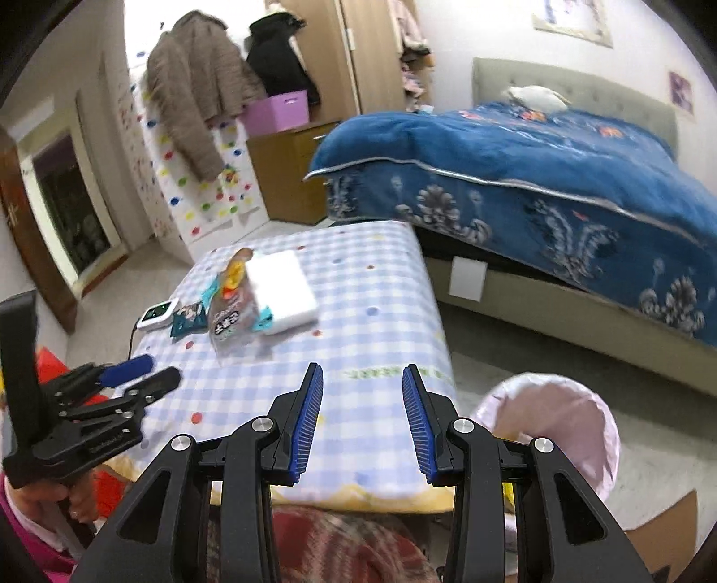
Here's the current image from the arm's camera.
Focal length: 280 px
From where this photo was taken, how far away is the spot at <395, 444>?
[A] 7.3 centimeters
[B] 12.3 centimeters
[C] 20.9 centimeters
C
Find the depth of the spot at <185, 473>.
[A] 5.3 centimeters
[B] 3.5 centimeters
A
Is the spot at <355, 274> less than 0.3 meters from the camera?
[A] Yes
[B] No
B
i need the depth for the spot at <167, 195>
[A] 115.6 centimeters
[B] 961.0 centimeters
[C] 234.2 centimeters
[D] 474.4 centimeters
A
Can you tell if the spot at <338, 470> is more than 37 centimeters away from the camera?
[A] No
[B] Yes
A
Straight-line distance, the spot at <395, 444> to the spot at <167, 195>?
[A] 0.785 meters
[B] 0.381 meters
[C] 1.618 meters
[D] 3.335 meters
C
